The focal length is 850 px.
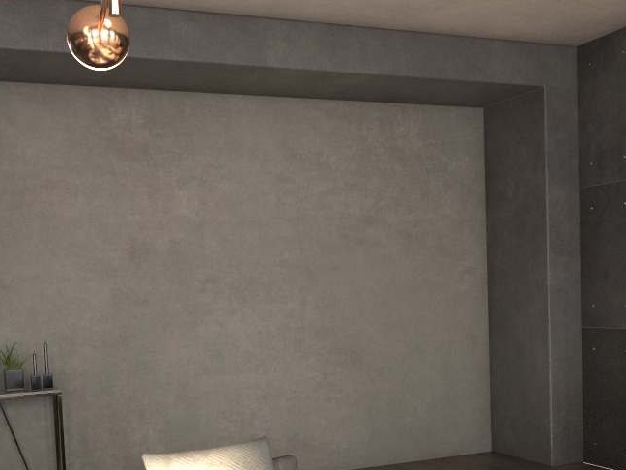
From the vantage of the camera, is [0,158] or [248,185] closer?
[0,158]

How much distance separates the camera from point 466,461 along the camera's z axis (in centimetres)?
644

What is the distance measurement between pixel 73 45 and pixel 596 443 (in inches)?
194

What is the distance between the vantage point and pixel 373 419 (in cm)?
640

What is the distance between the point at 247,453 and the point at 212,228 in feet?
9.36

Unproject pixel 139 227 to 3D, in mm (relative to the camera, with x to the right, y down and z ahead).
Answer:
(-1169, -45, 5793)

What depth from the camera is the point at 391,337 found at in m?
6.52

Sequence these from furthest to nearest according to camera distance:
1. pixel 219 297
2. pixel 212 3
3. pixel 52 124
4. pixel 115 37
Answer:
pixel 219 297, pixel 52 124, pixel 212 3, pixel 115 37

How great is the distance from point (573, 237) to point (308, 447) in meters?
2.48

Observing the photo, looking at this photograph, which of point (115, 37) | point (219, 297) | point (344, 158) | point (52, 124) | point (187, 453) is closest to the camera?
point (115, 37)

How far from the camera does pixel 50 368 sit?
5.48m

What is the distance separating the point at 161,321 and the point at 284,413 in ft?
3.71

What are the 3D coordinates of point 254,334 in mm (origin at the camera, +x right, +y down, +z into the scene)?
(-418, 707, 6066)

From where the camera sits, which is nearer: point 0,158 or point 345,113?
point 0,158

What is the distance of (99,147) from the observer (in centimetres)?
573

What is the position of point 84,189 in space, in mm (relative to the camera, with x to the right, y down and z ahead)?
(-1498, -295, 5665)

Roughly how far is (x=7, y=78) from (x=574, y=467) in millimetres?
4693

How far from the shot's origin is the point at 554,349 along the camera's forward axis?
621 cm

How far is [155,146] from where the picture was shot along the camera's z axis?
19.3 feet

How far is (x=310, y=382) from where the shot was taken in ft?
20.4

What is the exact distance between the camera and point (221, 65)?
17.6 feet

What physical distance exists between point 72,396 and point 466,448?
313 centimetres
